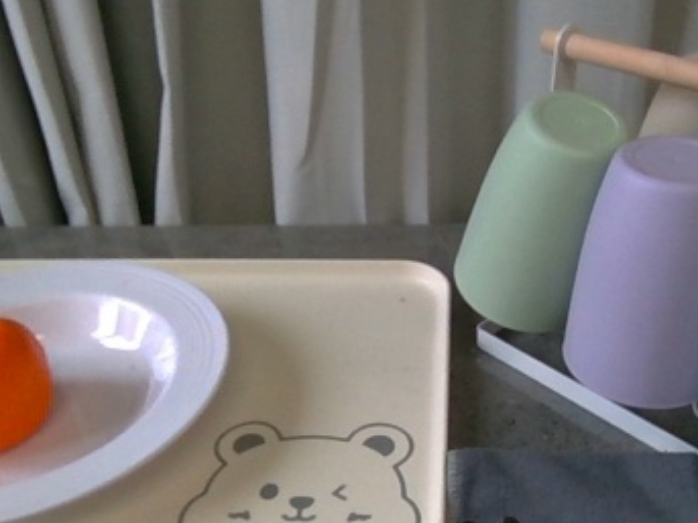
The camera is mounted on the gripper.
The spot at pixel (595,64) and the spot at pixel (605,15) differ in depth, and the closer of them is the spot at pixel (595,64).
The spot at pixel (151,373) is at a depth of 18.8 in.
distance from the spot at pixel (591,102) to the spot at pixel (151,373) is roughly 11.1 in
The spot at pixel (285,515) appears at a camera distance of 14.9 in.
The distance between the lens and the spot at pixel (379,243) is 24.2 in.
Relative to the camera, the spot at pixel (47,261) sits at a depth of 23.2 in.
